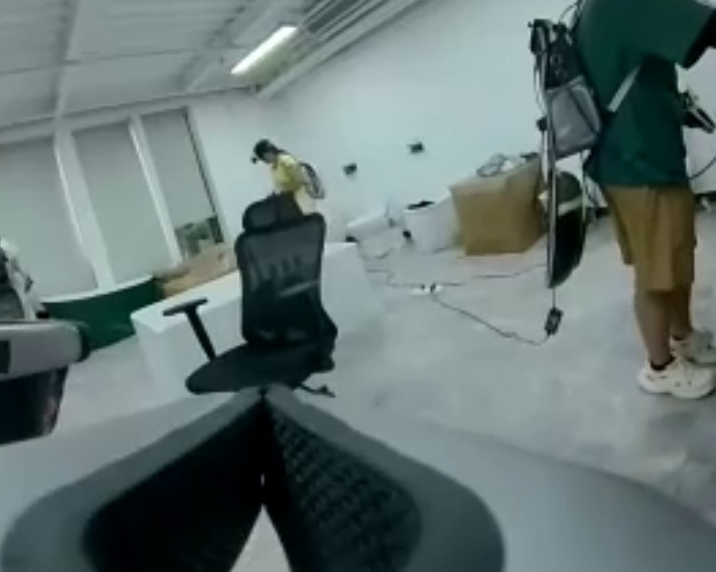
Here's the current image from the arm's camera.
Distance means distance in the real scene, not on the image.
(1) Could you work out the distance between the spot at pixel [613, 393] and the spot at pixel [28, 151]?
Solution: 5.34 m
(2) What's the camera depth reading for the spot at pixel [586, 298]?
Solution: 2.34 m
(3) The spot at pixel [586, 298] to the spot at pixel [53, 137], how far?
Solution: 5.18 m
